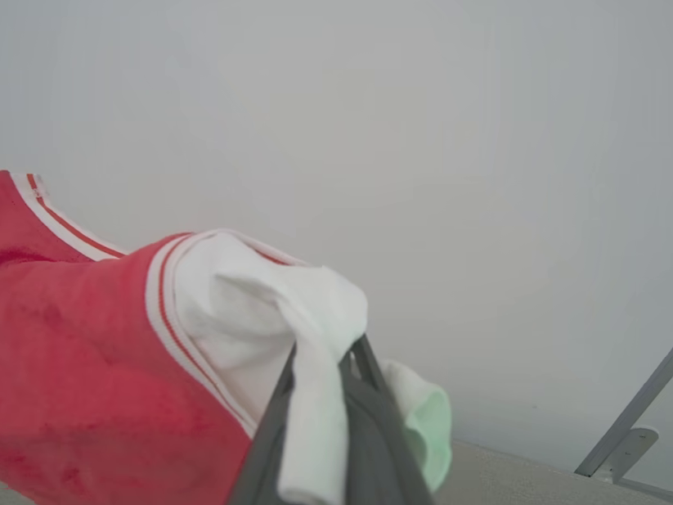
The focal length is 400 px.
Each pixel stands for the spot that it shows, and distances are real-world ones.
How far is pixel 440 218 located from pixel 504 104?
0.453 feet

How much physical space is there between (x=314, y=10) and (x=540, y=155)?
0.864 feet

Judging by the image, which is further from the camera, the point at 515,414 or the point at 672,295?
the point at 515,414

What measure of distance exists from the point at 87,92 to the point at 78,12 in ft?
0.304

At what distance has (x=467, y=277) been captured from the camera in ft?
1.687

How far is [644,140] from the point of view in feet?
1.244

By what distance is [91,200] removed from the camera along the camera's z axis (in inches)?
23.53

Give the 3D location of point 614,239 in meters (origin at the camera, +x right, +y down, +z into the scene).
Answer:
(0.297, -0.014, 0.439)

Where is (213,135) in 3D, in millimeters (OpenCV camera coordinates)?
(-151, -143, 490)

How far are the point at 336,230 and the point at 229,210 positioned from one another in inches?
5.94

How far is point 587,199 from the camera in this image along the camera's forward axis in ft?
1.387

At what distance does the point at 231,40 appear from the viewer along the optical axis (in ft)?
1.387

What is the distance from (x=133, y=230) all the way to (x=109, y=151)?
126 mm

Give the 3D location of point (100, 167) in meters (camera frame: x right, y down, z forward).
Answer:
(-0.335, -0.121, 0.558)

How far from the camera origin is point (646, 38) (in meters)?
0.335

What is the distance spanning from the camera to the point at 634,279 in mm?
459

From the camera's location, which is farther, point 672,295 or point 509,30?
point 672,295

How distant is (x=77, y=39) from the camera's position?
1.511 feet

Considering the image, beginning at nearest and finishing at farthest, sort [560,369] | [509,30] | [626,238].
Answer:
[509,30], [626,238], [560,369]

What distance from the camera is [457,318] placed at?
0.552m

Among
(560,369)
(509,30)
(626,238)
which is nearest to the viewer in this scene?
(509,30)

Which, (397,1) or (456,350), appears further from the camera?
(456,350)

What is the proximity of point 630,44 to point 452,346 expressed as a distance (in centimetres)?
40.2
